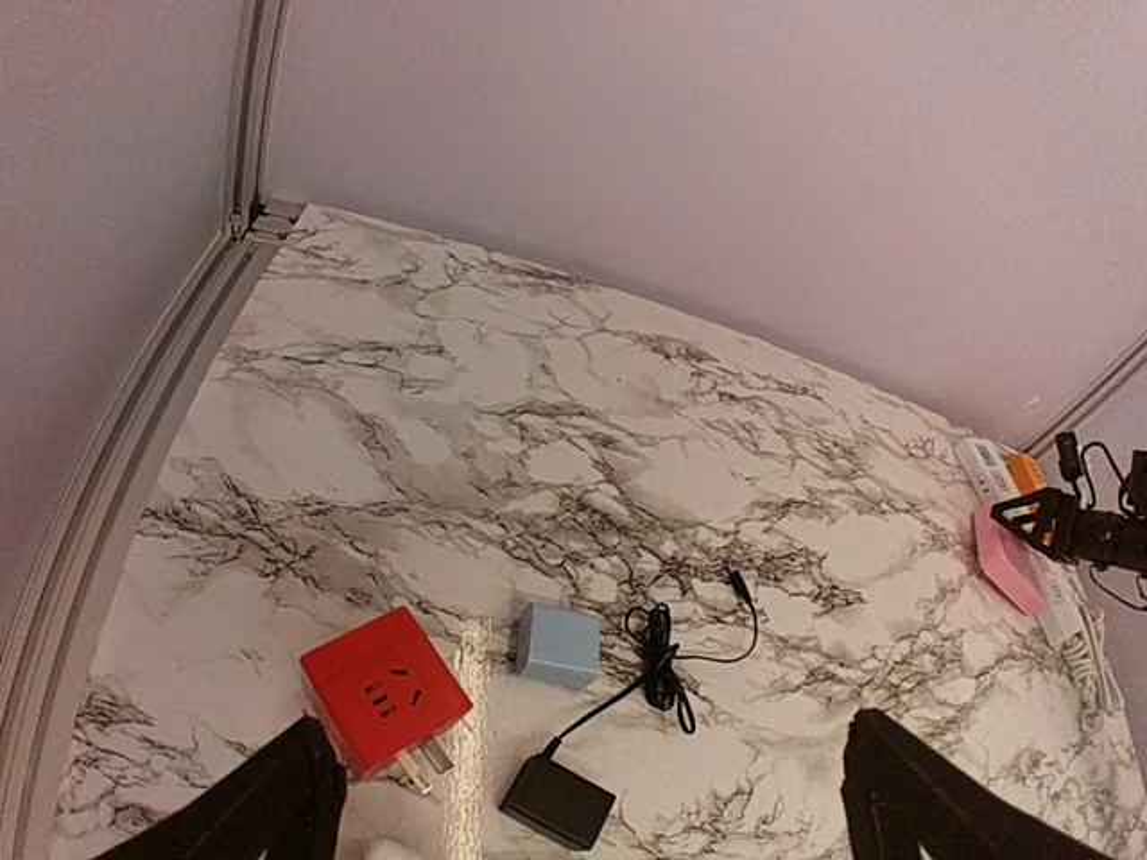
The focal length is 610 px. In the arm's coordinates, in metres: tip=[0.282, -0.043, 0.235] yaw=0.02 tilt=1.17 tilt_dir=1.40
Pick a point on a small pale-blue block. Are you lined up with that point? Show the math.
Small pale-blue block: pixel (554, 647)
Where the gripper would land if lowered vertically: (410, 821)
Gap right in the image: about 0.067 m
Gap up in the image: about 0.101 m
Image right, in the arm's axes = (cos(yaw), sin(yaw)) = (cos(0.02), sin(0.02)) = (1.000, 0.020)
Image up, in the arm's axes = (-sin(yaw), cos(yaw)) = (-0.020, 1.000)
Move = gap right * image right + gap up * image up = 0.067 * (1.000, 0.020) + 0.101 * (-0.020, 1.000) = (0.065, 0.102) m
Goal = tip + move = (0.282, -0.043) + (0.065, 0.102) = (0.347, 0.059) m
Length of the move = sqrt(0.065^2 + 0.102^2) = 0.121 m
Lined up (within 0.02 m)? 0.121 >= 0.02, so no
